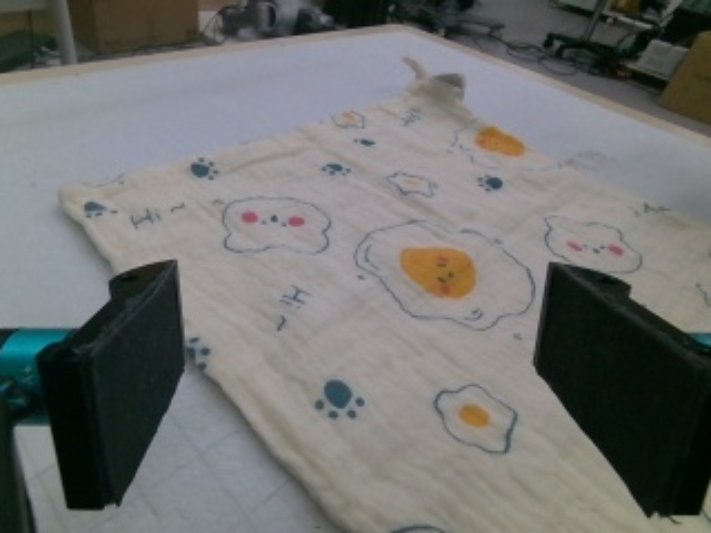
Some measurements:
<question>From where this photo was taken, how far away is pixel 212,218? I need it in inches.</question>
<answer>9.4 in</answer>
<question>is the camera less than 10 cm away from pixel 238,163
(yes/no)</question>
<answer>no</answer>
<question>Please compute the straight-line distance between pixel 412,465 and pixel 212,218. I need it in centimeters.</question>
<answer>15.1 cm</answer>
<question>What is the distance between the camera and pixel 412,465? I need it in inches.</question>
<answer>6.3 in</answer>
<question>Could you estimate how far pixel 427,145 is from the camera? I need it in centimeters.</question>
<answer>35.0 cm</answer>
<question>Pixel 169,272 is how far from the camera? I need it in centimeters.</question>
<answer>9.1 cm</answer>
